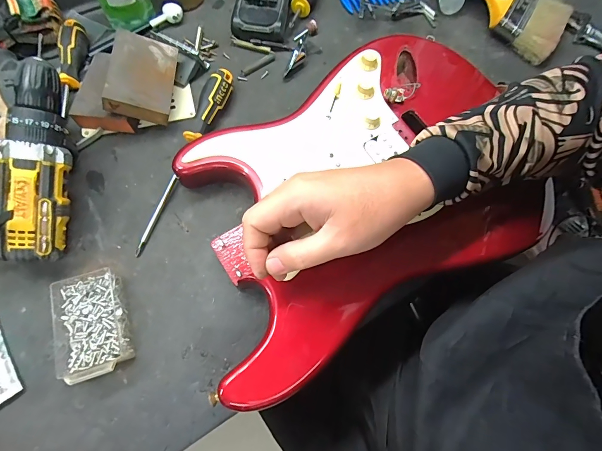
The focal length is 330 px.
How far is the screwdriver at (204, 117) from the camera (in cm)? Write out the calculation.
Edges: (224, 67), (136, 257)
True span parallel to the image plane: about 24.6 cm
Span in pixels = sqrt((224 - 136)^2 + (257 - 67)^2) = 209 px
Distance = focal length * true span / span in pixels = 330 * 24.6 / 209 = 38.8 cm
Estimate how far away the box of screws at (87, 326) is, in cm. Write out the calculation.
Edges: (80, 275), (97, 376)
True span parallel to the image plane: about 9.9 cm
Span in pixels = sqrt((97 - 80)^2 + (376 - 275)^2) = 102 px
Distance = focal length * true span / span in pixels = 330 * 9.9 / 102 = 32.0 cm
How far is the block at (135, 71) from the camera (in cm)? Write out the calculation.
Edges: (150, 38), (132, 118)
True span parallel to the image plane: about 9.8 cm
Span in pixels = sqrt((150 - 132)^2 + (118 - 38)^2) = 82 px
Distance = focal length * true span / span in pixels = 330 * 9.8 / 82 = 39.4 cm
